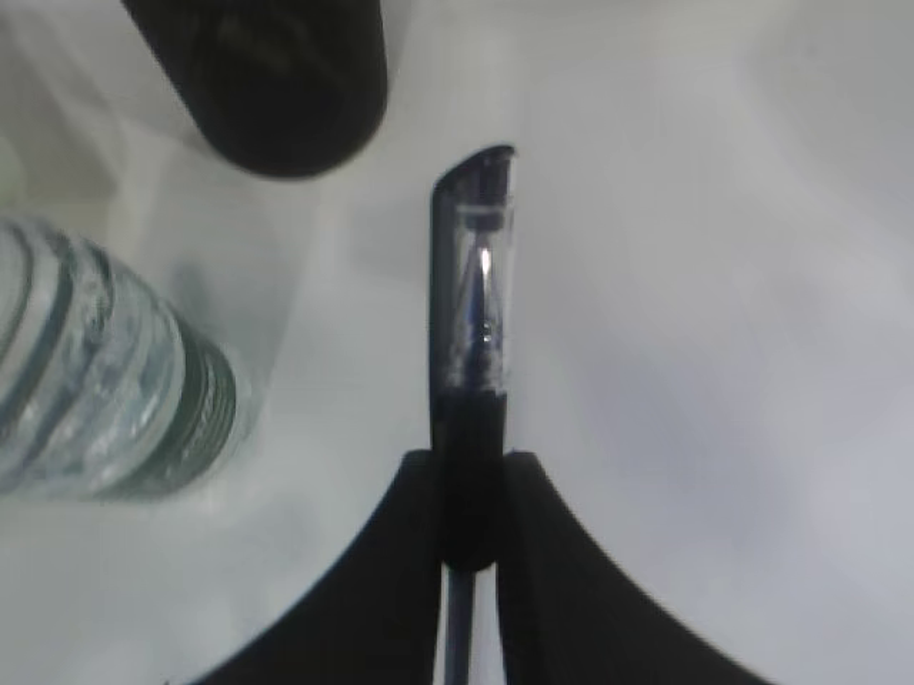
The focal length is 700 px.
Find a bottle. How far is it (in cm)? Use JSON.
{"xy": [280, 79], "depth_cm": 21.6}
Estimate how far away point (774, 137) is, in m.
0.291
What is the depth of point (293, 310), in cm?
26.6
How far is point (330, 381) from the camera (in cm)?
26.1
